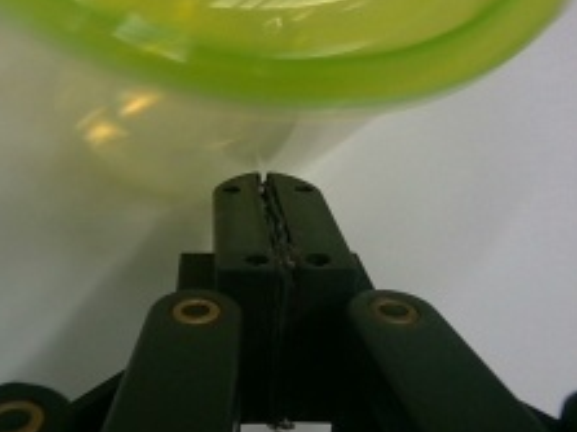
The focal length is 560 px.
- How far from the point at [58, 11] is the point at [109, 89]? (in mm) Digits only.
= 27
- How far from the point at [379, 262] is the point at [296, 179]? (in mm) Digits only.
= 37
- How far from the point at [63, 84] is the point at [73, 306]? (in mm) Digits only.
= 51
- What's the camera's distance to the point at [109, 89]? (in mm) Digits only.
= 127
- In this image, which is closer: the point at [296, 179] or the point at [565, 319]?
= point at [296, 179]
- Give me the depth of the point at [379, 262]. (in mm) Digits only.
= 131
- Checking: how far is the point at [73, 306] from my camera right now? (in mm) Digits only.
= 110
